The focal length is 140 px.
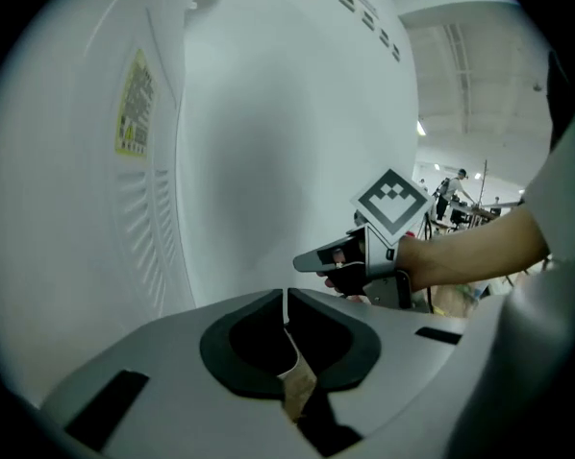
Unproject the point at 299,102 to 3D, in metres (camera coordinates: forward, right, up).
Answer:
(0.236, 0.025, 0.261)

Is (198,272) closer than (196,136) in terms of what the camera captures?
No

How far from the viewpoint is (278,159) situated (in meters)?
0.264

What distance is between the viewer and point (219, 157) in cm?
21.3

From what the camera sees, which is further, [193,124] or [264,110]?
[264,110]

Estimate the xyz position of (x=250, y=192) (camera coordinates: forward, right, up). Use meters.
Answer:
(0.262, -0.070, 0.069)

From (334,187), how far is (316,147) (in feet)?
0.384

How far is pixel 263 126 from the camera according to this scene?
0.741ft

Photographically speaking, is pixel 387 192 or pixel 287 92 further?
pixel 287 92

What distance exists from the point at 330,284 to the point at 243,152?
25.9 centimetres

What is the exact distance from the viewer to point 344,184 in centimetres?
38.1

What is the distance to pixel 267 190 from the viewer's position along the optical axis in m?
0.277

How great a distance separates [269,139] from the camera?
241mm

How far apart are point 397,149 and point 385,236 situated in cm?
63.6

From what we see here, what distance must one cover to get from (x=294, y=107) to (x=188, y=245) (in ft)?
1.116

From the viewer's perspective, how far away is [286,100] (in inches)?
8.77

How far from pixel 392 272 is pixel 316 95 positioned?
364 mm

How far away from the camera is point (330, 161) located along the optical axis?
1.075 ft

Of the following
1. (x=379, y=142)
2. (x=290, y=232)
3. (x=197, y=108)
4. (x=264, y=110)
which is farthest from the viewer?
(x=379, y=142)

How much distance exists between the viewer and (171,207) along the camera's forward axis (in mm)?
194

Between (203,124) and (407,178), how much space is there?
11.38 inches

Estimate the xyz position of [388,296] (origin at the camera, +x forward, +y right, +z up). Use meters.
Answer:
(0.145, 0.121, -0.081)

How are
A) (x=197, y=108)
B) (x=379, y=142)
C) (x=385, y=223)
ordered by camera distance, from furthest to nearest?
1. (x=379, y=142)
2. (x=197, y=108)
3. (x=385, y=223)
